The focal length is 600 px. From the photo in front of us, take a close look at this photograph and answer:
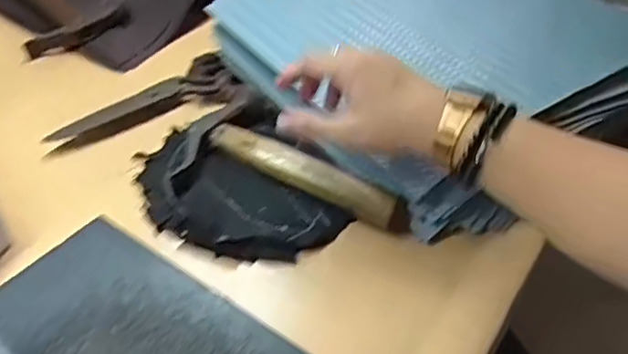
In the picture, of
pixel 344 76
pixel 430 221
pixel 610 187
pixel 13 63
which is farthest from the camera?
pixel 13 63

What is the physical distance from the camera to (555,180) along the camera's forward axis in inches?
15.63

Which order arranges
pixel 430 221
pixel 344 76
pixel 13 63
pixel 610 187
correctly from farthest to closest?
pixel 13 63
pixel 430 221
pixel 344 76
pixel 610 187

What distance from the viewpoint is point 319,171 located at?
0.508 metres

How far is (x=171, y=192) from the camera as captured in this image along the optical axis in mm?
504

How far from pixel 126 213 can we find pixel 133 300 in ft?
0.353

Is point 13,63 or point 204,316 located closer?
point 204,316

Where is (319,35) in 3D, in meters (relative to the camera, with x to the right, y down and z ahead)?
(0.006, -0.138, 0.585)

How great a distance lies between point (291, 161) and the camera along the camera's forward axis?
1.683 feet

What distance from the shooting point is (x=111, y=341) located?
0.389 meters

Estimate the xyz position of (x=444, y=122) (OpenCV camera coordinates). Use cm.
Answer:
(8.9, -3.7, 41.3)

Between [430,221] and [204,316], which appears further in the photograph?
[430,221]

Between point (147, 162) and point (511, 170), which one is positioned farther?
point (147, 162)

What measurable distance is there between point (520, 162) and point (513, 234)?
8.8 centimetres

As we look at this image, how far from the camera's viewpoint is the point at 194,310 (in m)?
0.409

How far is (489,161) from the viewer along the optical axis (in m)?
0.403

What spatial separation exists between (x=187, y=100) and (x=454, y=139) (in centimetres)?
29.0

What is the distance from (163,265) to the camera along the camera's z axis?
43.1cm

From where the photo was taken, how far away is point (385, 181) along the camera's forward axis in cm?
49.7

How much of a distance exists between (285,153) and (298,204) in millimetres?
46

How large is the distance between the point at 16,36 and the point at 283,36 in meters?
0.285

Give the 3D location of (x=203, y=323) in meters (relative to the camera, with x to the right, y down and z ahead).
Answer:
(-0.074, 0.098, 0.403)

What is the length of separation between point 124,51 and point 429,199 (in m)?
0.432
